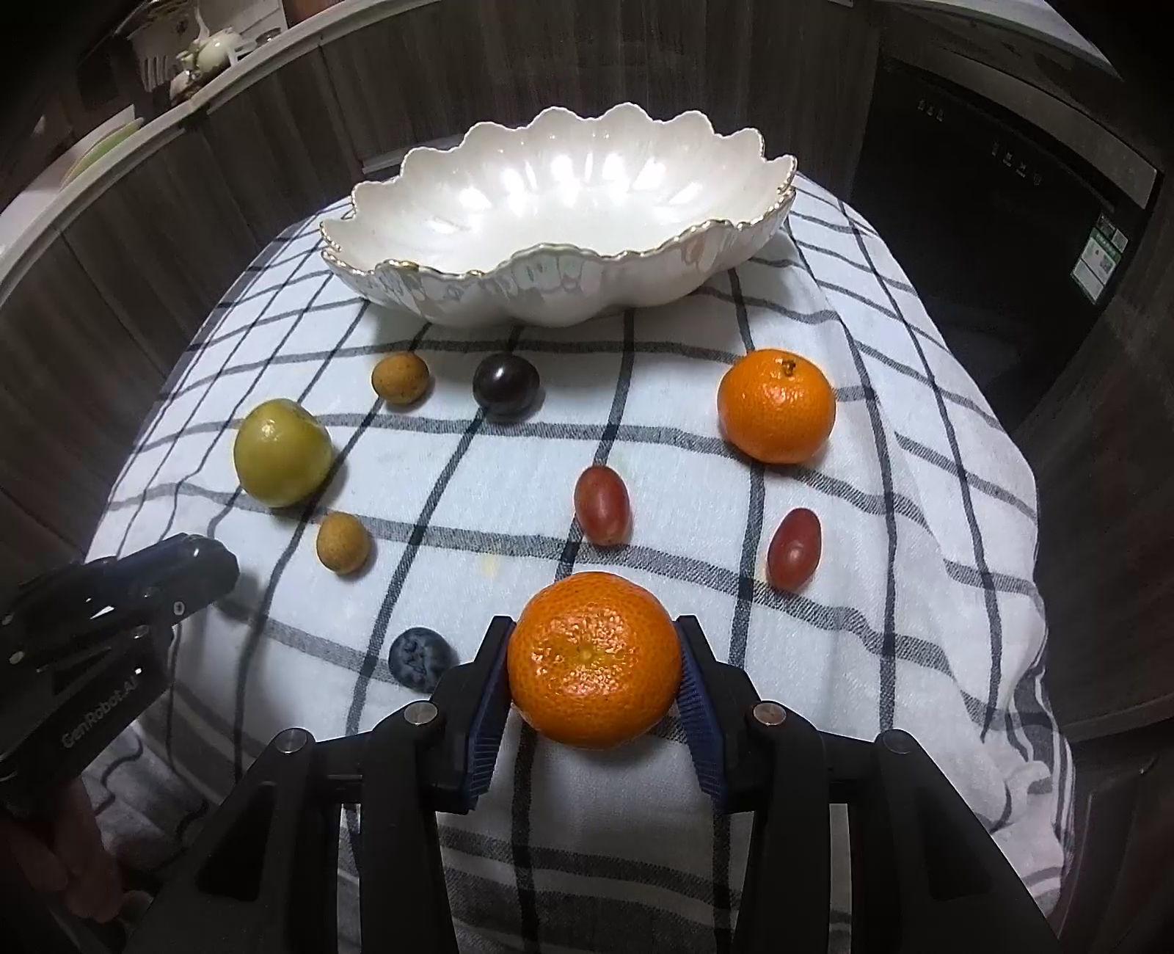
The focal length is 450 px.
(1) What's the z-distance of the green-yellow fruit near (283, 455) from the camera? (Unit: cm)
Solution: 15.0 cm, roughly.
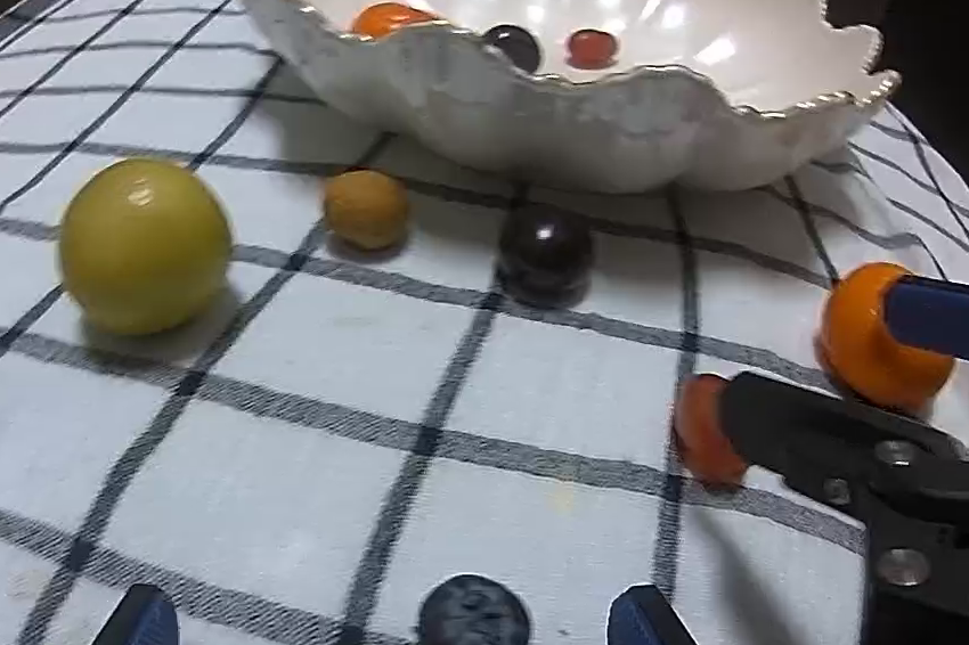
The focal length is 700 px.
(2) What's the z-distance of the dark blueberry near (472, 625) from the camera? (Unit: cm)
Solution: 12.3 cm, roughly.
